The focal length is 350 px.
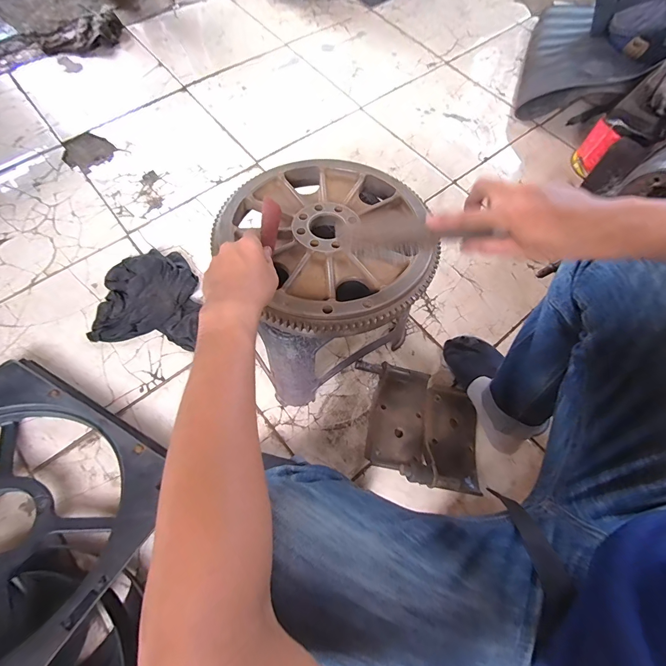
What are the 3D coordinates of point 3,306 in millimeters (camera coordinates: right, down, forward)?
(-754, -60, 796)

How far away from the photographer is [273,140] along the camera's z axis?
1.043 metres

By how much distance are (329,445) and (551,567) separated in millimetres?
427

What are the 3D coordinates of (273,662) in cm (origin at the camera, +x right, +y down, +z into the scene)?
(-2.7, 15.0, 15.8)

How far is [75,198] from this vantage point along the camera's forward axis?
92.6 cm

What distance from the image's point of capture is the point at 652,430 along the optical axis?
1.197 feet

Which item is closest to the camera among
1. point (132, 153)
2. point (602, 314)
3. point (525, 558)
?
point (525, 558)

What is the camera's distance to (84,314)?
0.793 metres

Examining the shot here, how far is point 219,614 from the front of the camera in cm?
16.5

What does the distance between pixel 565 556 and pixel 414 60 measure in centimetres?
148.3

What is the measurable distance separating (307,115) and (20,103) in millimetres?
862

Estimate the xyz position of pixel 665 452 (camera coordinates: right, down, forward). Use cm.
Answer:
(34.6, 12.4, 36.1)

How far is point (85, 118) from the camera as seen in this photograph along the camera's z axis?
104.0 centimetres

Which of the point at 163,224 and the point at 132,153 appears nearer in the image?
the point at 163,224

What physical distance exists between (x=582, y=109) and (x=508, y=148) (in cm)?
40.1

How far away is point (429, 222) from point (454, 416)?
1.534 feet

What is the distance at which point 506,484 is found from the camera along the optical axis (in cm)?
67.0

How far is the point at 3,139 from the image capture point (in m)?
0.990

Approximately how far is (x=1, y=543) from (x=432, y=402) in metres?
0.868

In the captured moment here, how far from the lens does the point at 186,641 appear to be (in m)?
0.156

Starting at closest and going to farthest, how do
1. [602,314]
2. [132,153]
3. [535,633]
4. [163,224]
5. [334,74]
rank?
[535,633] < [602,314] < [163,224] < [132,153] < [334,74]

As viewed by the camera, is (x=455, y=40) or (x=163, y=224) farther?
(x=455, y=40)

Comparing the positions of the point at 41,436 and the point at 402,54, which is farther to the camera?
the point at 402,54
